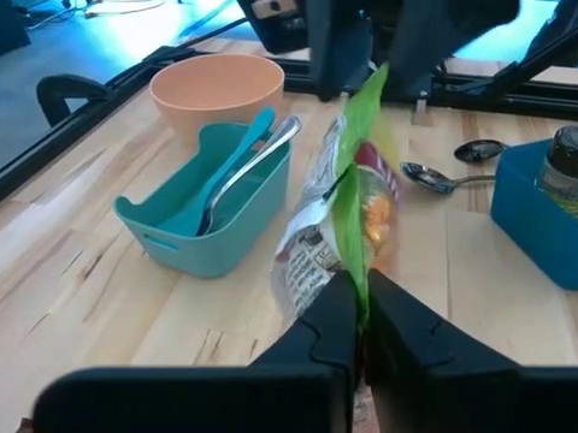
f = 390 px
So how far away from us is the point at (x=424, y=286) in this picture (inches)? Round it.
12 inches
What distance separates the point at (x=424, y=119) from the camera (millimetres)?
509 millimetres
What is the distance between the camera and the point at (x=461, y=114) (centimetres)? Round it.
51 centimetres
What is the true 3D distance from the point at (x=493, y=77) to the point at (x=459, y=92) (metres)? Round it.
0.05 metres
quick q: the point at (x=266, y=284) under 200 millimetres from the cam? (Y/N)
N
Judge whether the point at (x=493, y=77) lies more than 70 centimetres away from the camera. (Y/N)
N
